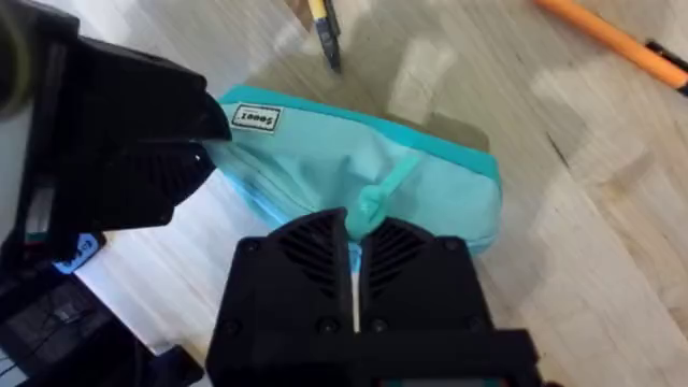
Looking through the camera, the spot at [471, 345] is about 4 in away.
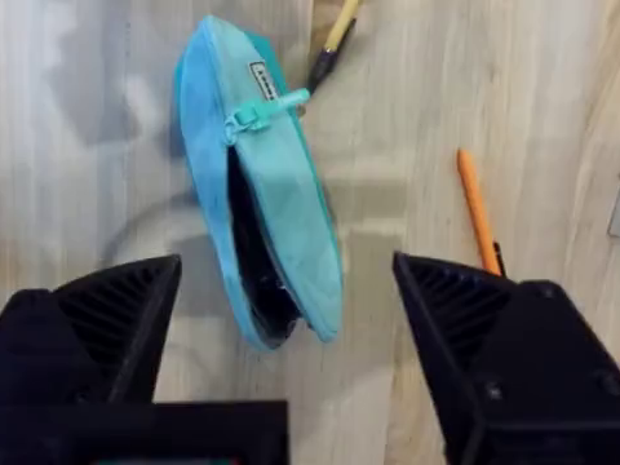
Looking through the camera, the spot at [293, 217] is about 12 in away.
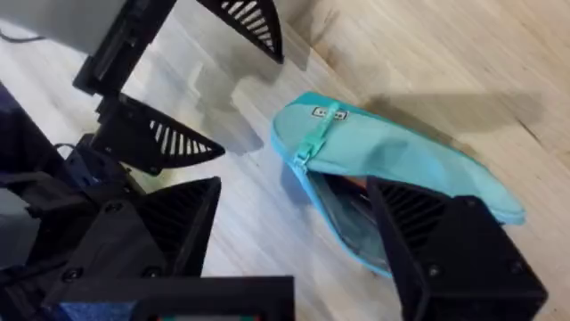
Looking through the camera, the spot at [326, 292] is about 15 in away.
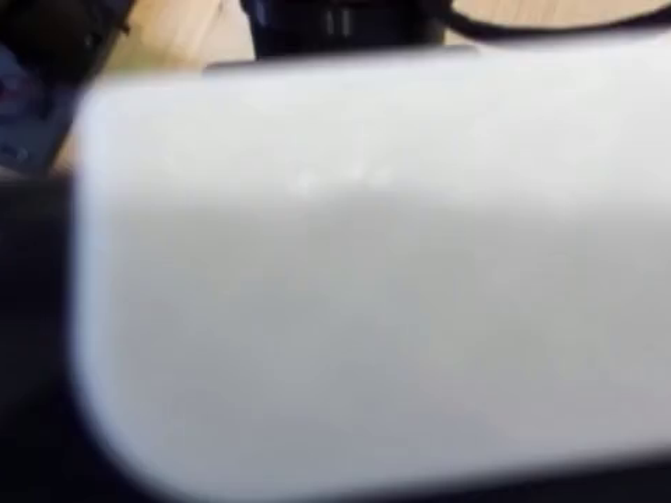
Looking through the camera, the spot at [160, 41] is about 14 in away.
